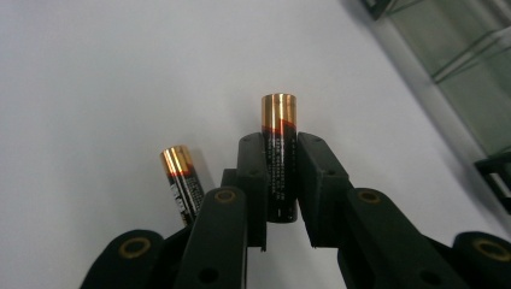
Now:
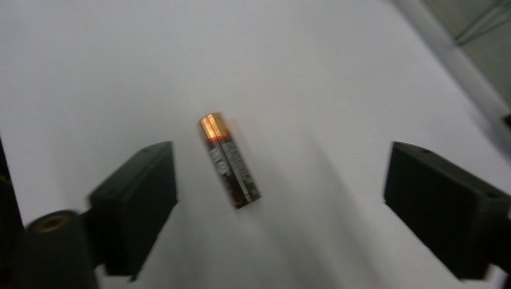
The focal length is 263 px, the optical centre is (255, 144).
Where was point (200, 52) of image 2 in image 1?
[170, 77]
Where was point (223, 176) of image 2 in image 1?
[182, 213]
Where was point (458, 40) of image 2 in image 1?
[434, 78]
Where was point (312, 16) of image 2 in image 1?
[288, 44]
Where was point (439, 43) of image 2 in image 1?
[416, 79]
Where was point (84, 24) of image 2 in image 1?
[54, 42]
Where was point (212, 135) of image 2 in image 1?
[173, 169]
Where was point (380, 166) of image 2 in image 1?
hidden
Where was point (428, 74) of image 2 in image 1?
[403, 111]
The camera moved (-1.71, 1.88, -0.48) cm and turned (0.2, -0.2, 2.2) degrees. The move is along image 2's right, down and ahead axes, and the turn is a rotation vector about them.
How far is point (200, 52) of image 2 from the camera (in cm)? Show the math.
Match in image 1: (170, 77)
Lens distortion: small
With the camera's turn undone = (170, 77) rotated by (-0.2, 0.2, -2.2) degrees = (169, 81)
Disparity in x = 169 - 200 = -31 px
Pixels from centre = 169 - 255 = -86 px
Depth = (focal length · move right - pixels from centre · move ahead) / disparity = (263 · (-1.71) - (-86) · (-0.48)) / (-31) = (-449.73 - 41.28) / (-31) = -491.01 / (-31) = 15.8 cm
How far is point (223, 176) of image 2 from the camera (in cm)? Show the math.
Match in image 1: (182, 213)
Lens distortion: small
With the camera's turn undone = (182, 213) rotated by (-0.2, 0.2, -2.2) degrees = (186, 217)
Disparity in y = 217 - 176 = 41 px
Pixels from centre = 217 - 144 = 73 px
Depth = (focal length · move down - pixels from centre · move ahead) / disparity = (263 · 1.88 - 73 · (-0.48)) / 41 = (494.44 - (-35.04)) / 41 = 529.48 / 41 = 12.9 cm
